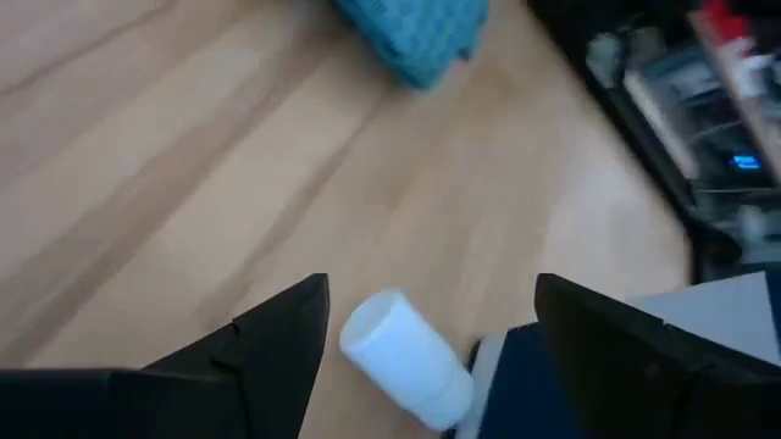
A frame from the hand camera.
The small white bottle: how far in front of the fingers, along the direction the hand points? Answer in cm. Use a full sentence.
Answer:
Looking down the gripper's axis, the fingertips are behind the small white bottle by 5.8 cm.
As viewed from the wrist camera, by how much is the small white bottle above or below the gripper's line? Answer in cm. Use a full sentence.
Answer:
In tool coordinates, the vertical delta from the gripper's pointing axis to the small white bottle is 7.3 cm down.
How far do the fingertips need to slide left or right to match up with the small white bottle? Answer in cm. Use a full sentence.
Answer:
To line the gripper up with the small white bottle, it needs to move 0.5 cm to the left.
